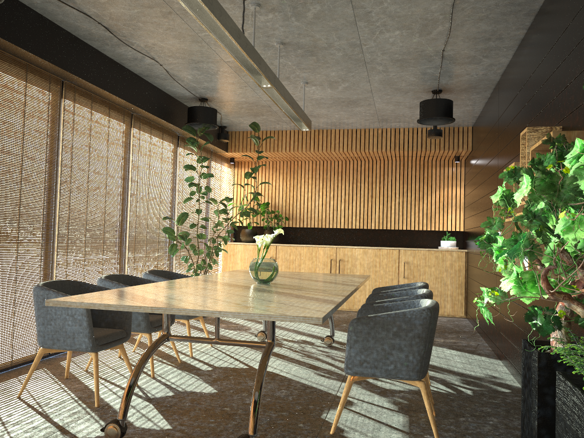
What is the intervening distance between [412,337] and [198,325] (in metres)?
4.96

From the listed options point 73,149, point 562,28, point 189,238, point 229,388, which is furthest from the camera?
point 189,238

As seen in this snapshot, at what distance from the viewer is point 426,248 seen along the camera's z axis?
1032 centimetres

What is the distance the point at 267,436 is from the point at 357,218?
741 centimetres

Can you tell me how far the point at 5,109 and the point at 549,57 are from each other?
194 inches

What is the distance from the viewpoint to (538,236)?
1.68 m

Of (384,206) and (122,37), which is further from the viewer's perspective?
(384,206)

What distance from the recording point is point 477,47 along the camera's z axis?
5439mm

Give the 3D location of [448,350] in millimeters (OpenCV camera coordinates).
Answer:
(2017, 1693, 6515)

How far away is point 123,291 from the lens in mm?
3881

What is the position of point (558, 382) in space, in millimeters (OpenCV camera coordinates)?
(1017, 625, 1934)

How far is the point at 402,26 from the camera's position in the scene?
498 centimetres

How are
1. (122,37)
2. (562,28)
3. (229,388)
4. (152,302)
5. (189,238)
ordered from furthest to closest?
1. (189,238)
2. (122,37)
3. (229,388)
4. (562,28)
5. (152,302)

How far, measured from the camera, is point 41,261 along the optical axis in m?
5.36

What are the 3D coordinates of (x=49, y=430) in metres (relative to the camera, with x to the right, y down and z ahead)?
(-1.67, 1.46, 3.48)

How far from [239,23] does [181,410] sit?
3617mm

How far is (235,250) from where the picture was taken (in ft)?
34.5

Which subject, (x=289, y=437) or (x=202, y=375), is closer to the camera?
(x=289, y=437)

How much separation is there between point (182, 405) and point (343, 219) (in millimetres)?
7020

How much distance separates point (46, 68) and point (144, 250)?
9.90 feet

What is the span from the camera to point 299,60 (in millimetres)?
5996

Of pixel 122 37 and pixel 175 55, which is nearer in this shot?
pixel 122 37

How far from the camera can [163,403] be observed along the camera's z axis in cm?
413
